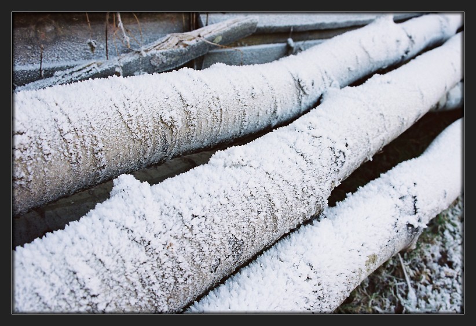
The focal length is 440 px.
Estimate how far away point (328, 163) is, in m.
0.82
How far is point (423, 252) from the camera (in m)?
1.10
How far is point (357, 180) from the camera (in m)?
1.13
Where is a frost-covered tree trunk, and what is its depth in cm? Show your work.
Pixel: (225, 200)
Endpoints: (17, 308), (461, 71)
Span in pixels = sqrt((461 - 17)**2 + (308 - 71)**2) = 503 px
Actual span ~ 81.9 cm
Depth = focal length * actual span / span in pixels = 440 * 81.9 / 503 = 71.6 cm
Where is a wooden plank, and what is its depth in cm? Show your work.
Pixel: (156, 54)
Endpoints: (17, 90), (255, 26)
Span in pixels = sqrt((255 - 17)**2 + (90 - 26)**2) = 246 px
Actual span ~ 55.2 cm
Depth = focal length * actual span / span in pixels = 440 * 55.2 / 246 = 98.7 cm
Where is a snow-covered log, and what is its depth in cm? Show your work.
Pixel: (189, 108)
Endpoints: (15, 160), (460, 24)
Span in pixels = sqrt((460 - 15)**2 + (160 - 24)**2) = 465 px
Actual span ~ 84.6 cm
Depth = focal length * actual span / span in pixels = 440 * 84.6 / 465 = 80.1 cm
